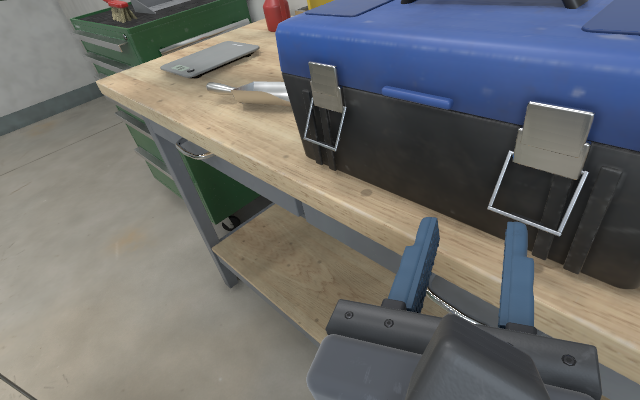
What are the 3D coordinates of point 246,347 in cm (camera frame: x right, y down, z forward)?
(-26.2, 52.6, 131.0)

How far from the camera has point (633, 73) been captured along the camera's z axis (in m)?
0.21

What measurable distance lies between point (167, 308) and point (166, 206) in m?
0.74

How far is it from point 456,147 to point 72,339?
1692mm

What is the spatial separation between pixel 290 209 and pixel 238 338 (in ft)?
2.83

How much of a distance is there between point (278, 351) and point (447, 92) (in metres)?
1.18

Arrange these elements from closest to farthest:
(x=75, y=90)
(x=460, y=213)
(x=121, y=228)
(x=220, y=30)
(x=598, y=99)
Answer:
(x=598, y=99), (x=460, y=213), (x=220, y=30), (x=121, y=228), (x=75, y=90)

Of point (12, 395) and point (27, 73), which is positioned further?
point (27, 73)

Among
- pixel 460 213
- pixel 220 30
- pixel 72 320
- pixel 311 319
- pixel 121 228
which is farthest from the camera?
pixel 121 228

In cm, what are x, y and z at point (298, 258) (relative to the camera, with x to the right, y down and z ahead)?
(-7.4, 20.2, 126.9)

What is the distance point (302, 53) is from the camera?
40.1 cm

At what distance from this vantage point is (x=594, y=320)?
0.28 metres

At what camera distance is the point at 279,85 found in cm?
70.2

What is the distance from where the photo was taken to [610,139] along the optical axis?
234mm

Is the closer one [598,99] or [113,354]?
[598,99]

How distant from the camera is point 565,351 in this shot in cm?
14.3

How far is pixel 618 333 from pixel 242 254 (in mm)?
1177

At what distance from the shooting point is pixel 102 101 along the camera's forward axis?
12.168 feet

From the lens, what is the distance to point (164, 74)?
0.95 metres

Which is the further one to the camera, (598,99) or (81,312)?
(81,312)

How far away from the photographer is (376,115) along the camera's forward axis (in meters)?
0.37

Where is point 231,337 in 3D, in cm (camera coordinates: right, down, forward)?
(-32.6, 50.6, 135.1)

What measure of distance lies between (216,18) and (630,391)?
1.47m
